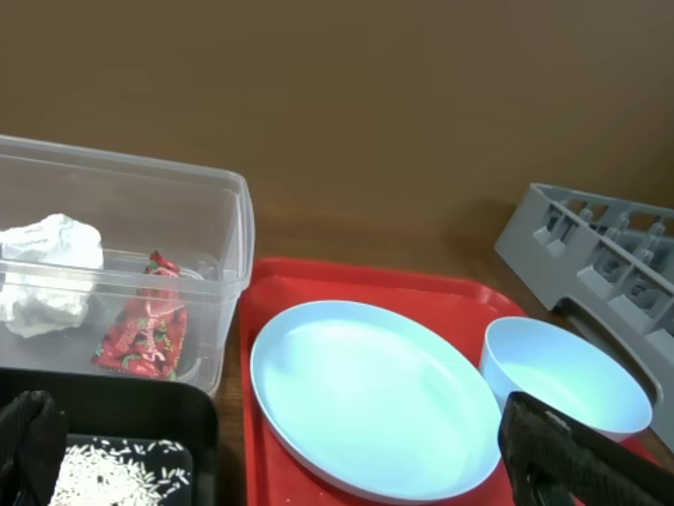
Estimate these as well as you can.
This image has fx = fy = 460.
How far is the pale blue plate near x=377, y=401 laterally from where the fingertips are?
A: right 7.0 centimetres
B: left 7.0 centimetres
A
Along the approach vector, what's the offset from the TCP to the pale blue plate?
A: 18.7 centimetres
B: 12.5 centimetres
A
Along the approach direction, how far is the tissue near x=44, y=301 past the fingertips?
A: 4.8 centimetres
B: 20.0 centimetres
C: 9.8 centimetres
B
